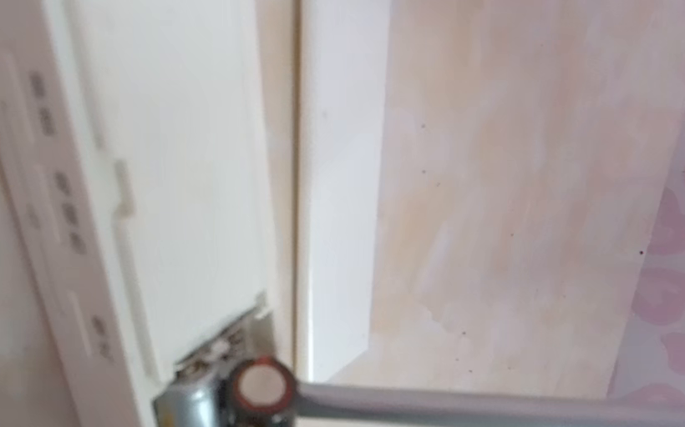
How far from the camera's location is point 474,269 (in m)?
0.223

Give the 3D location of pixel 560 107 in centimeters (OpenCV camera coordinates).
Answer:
(8.4, -3.9, 27.0)

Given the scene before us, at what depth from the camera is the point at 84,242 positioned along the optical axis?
6.2 cm

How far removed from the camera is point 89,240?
0.203 feet

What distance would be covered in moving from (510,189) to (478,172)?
0.120 ft

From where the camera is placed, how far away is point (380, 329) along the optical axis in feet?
0.554

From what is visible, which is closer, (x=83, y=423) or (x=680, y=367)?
(x=83, y=423)

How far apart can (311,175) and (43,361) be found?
0.217ft

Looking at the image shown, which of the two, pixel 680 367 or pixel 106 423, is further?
pixel 680 367

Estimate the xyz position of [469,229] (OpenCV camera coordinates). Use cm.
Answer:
(4.1, 0.7, 21.2)

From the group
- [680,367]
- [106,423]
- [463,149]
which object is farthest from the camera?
[680,367]

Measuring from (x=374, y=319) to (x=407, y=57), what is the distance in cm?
6.5

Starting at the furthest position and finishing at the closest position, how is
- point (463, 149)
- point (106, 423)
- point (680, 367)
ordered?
point (680, 367)
point (463, 149)
point (106, 423)

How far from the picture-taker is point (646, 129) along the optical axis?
0.445 meters

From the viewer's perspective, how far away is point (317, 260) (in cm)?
12.9

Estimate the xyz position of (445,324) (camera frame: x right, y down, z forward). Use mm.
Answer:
(34, 37, 210)

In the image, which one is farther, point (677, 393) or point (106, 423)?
point (677, 393)

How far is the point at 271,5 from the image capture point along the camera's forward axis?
107mm

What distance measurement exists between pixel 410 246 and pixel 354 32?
68mm

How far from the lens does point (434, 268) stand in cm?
19.2

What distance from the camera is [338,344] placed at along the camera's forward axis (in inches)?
5.58

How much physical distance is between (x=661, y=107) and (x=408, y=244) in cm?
35.9

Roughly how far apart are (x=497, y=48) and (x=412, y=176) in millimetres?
58
